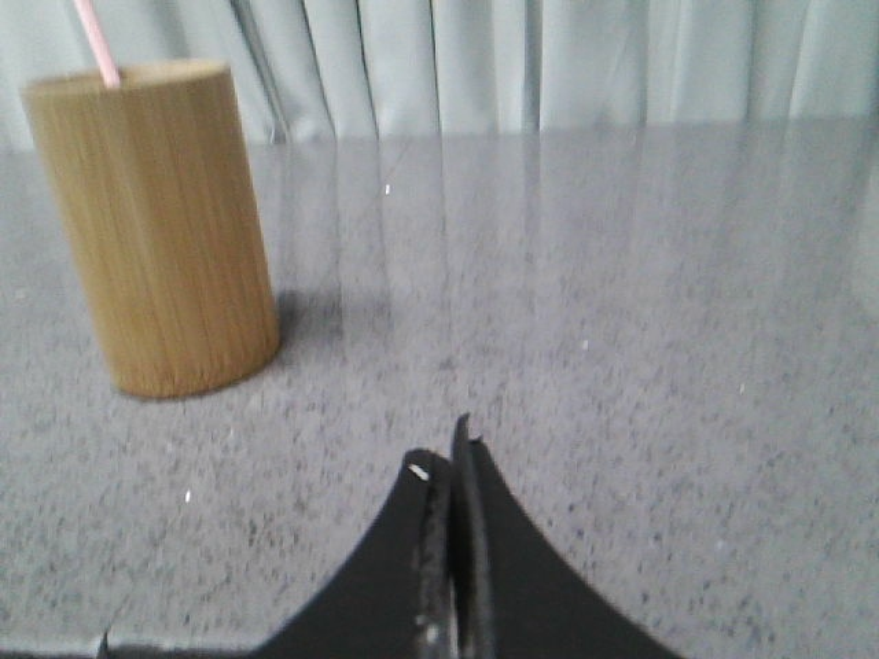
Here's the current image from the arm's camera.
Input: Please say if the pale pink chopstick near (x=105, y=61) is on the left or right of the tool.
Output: Left.
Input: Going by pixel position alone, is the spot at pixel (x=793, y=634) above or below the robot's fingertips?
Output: The spot at pixel (x=793, y=634) appears below the robot's fingertips in the picture.
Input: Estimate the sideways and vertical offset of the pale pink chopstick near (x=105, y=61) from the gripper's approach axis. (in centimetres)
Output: Move the gripper 15.0 cm left and 7.0 cm up.
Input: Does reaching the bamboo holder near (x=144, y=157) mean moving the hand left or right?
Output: Left.
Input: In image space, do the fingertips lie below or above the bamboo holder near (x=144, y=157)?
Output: The fingertips appear below the bamboo holder near (x=144, y=157) in the image.
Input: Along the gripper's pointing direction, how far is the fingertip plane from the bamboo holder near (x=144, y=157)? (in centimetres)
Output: 16.3 cm ahead.
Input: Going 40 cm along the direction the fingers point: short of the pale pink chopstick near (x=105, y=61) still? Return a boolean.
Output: false
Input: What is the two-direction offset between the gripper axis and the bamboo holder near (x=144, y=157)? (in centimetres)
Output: To line the gripper up with the bamboo holder near (x=144, y=157) in its own frame, it should move 11.4 cm left and 3.6 cm up.
